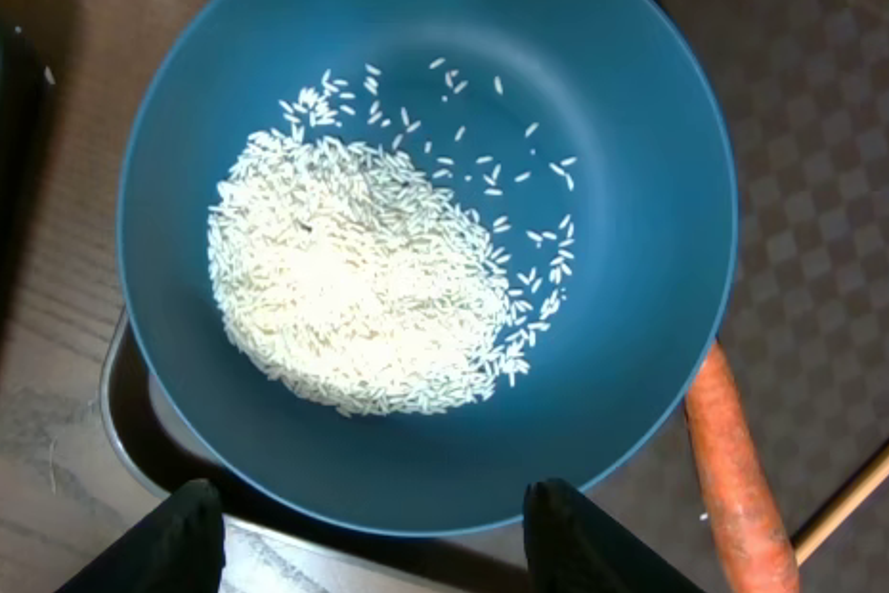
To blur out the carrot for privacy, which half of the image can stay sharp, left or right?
Left
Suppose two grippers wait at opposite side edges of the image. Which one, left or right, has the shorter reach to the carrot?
Right
